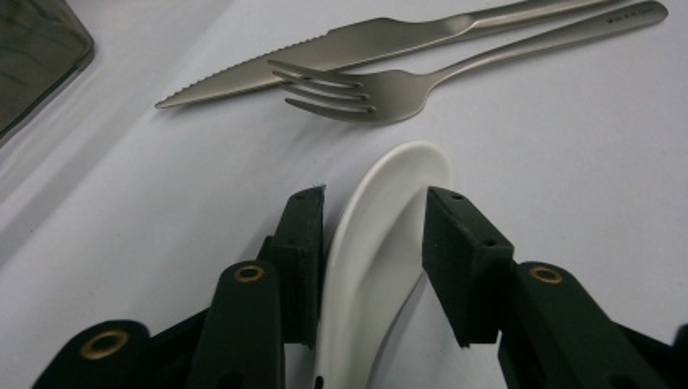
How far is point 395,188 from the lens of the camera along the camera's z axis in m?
0.103

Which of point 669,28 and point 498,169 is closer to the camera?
point 498,169

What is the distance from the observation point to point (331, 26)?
0.488 ft

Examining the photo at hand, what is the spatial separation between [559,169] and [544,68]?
0.048 meters

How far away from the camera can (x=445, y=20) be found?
0.497 feet

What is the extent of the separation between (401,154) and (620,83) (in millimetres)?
116

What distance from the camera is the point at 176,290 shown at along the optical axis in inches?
4.14

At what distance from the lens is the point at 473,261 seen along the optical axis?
6.9 centimetres

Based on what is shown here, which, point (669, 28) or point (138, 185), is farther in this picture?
point (669, 28)

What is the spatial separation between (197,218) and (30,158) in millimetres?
61

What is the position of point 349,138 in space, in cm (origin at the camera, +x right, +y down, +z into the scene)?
(0.2, -2.1, 12.9)

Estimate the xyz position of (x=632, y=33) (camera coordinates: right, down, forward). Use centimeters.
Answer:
(13.4, -7.5, 16.2)

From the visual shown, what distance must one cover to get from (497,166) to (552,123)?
0.033 metres

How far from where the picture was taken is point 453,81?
5.63 inches

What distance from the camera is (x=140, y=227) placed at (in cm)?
11.1

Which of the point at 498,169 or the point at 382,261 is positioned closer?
the point at 382,261

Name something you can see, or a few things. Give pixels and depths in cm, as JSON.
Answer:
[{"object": "white ceramic spoon", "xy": [390, 213], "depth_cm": 10.1}, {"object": "fork", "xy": [365, 91], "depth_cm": 13.4}, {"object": "knife", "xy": [325, 49], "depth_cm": 14.0}]

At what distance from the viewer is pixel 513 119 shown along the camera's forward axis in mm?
139
